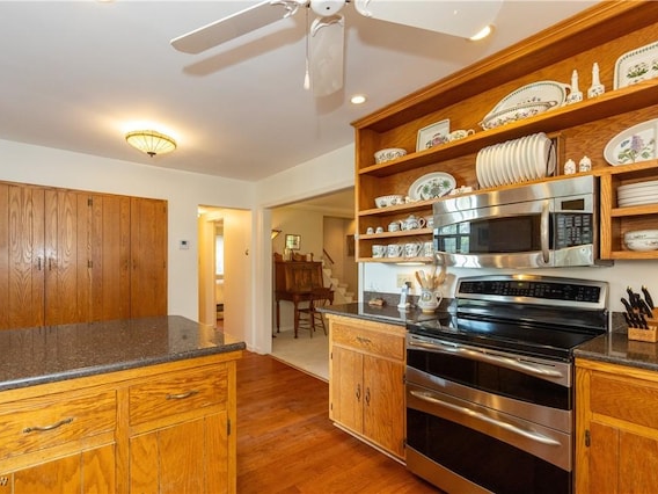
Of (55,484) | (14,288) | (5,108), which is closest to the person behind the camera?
(55,484)

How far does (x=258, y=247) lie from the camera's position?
476 cm

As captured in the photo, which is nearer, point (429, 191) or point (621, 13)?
point (621, 13)

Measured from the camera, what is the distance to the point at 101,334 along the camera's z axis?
1.66m

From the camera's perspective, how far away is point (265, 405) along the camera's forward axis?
307 cm

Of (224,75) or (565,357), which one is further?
(224,75)

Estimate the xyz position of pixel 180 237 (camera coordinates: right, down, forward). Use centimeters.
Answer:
(-190, -13, 421)

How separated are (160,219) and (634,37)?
4.30m

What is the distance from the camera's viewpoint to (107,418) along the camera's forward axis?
1.22 m

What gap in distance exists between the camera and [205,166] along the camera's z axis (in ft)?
13.3

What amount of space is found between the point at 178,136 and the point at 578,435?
11.1 ft

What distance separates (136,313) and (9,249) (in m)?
1.32

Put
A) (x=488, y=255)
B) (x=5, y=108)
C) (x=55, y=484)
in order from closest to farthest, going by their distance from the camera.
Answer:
(x=55, y=484) < (x=488, y=255) < (x=5, y=108)

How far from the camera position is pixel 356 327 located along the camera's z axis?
2.43m

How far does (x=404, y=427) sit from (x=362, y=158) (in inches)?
78.8

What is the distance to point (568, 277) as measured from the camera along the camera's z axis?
1.93 meters

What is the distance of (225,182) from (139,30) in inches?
120

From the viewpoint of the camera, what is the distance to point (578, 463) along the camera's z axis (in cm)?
143

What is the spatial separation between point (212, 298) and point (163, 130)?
12.6ft

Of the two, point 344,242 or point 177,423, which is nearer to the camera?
point 177,423

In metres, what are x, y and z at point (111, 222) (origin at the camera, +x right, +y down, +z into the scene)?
(-2.45, -0.28, 3.69)

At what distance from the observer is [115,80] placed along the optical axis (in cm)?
207

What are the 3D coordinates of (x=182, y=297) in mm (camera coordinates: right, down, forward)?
(-1858, 637, 4184)
